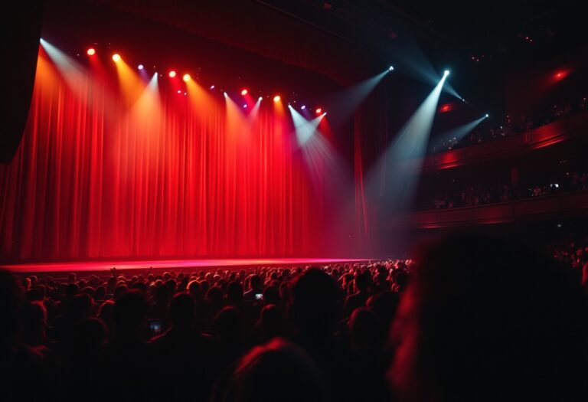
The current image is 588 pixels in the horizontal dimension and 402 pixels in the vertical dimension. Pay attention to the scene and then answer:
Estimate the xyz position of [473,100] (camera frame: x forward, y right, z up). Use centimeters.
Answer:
(2272, 917, 512)

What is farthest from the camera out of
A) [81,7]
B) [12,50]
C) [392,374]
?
[81,7]

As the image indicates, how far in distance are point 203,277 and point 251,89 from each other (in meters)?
12.8

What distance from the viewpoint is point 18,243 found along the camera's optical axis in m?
13.9

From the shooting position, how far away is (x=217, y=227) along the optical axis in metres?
19.1

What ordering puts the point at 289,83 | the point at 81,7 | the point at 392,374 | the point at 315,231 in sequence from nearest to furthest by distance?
the point at 392,374 → the point at 81,7 → the point at 289,83 → the point at 315,231

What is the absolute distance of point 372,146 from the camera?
65.1 feet

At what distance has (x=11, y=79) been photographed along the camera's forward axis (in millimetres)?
4793

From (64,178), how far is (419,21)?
13425mm

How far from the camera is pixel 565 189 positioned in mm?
16328

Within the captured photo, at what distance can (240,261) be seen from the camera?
16391mm

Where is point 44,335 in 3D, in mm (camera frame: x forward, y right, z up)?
(3246, -1818, -983)

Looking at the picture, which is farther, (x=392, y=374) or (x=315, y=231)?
(x=315, y=231)

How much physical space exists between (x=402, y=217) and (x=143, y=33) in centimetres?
1437

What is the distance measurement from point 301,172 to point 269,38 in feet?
29.9

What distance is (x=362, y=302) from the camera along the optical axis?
4.55 m

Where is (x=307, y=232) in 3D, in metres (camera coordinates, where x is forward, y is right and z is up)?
(21.83, 0.66, -1.54)

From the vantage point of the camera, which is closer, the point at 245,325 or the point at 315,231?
the point at 245,325

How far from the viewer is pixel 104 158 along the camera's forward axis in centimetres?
1642

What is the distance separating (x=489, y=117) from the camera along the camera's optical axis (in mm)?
22438

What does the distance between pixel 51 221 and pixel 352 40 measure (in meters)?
11.8

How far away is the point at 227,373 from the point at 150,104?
1778 cm

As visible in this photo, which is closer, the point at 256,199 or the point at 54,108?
the point at 54,108
